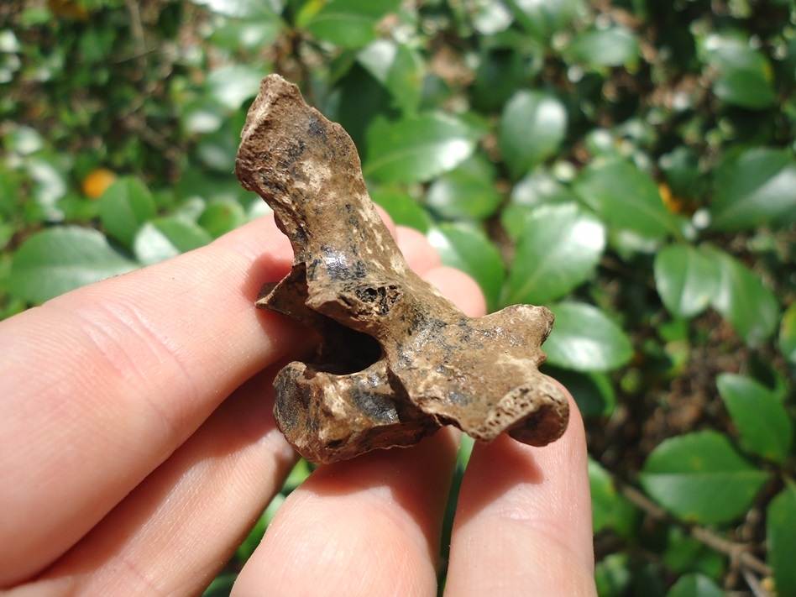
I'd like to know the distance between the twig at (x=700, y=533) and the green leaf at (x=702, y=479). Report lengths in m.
About 0.056 m
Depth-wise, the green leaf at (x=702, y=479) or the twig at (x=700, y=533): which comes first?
The green leaf
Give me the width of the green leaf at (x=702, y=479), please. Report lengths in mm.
About 31 mm
